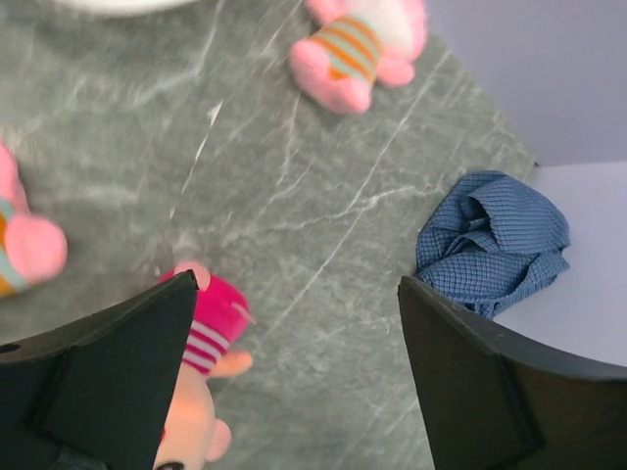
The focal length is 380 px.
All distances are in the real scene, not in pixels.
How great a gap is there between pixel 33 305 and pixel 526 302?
750 millimetres

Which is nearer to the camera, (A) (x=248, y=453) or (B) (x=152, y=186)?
(B) (x=152, y=186)

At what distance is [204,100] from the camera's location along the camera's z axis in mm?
366

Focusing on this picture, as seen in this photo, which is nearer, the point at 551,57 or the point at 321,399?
the point at 321,399

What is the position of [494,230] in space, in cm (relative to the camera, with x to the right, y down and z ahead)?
(24.8, -0.9, 52.0)

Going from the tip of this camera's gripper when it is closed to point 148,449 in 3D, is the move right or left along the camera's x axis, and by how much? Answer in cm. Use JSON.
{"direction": "left", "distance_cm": 4.1}

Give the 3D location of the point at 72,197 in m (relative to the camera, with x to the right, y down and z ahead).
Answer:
(-0.195, -0.033, 0.310)

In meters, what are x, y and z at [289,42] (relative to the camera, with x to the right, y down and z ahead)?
(-0.025, -0.212, 0.414)

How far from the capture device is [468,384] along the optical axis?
8.6 cm

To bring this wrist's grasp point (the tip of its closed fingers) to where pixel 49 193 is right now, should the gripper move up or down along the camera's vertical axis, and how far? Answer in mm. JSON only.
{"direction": "up", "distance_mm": 53}

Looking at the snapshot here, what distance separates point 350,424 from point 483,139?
0.498m

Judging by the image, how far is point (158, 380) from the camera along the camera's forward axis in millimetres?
115

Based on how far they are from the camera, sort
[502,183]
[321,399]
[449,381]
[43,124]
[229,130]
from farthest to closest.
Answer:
1. [502,183]
2. [321,399]
3. [229,130]
4. [43,124]
5. [449,381]

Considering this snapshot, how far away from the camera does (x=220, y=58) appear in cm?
37.2

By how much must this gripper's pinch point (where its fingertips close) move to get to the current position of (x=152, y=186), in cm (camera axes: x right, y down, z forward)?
(-13.8, -6.4, 19.6)

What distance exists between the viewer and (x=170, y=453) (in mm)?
276

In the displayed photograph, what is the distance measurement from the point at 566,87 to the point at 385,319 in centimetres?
44.4

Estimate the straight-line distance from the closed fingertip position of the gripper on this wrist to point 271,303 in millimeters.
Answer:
286

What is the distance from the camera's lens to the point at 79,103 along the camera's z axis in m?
0.308

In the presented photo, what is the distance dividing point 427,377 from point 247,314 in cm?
25.8

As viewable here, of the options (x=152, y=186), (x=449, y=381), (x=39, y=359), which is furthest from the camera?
(x=152, y=186)

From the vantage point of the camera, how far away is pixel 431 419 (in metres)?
0.112

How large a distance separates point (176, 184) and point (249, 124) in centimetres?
9.8

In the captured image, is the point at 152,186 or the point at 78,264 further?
the point at 152,186

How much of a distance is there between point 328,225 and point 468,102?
0.340m

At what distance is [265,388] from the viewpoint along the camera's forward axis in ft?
1.418

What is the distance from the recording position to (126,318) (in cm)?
9.7
